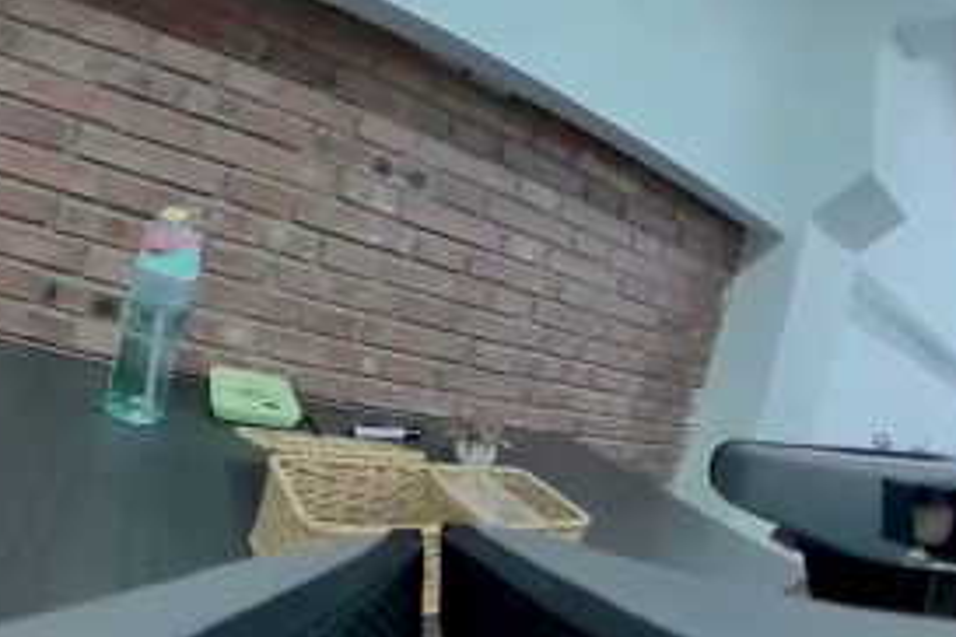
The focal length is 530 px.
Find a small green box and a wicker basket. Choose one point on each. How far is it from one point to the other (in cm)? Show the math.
Small green box: at (250, 397), depth: about 75.6 cm
Wicker basket: at (513, 502), depth: about 50.3 cm
Gap in the image plane: about 36.1 cm
Depth gap = 75.6 - 50.3 = 25.3 cm
Straight-line distance = sqrt(gap in the image plane^2 + depth gap^2) = sqrt(36.1^2 + 25.3^2) = 44.1 cm
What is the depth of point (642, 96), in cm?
103.7
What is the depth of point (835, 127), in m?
1.27
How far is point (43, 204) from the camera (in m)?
0.70
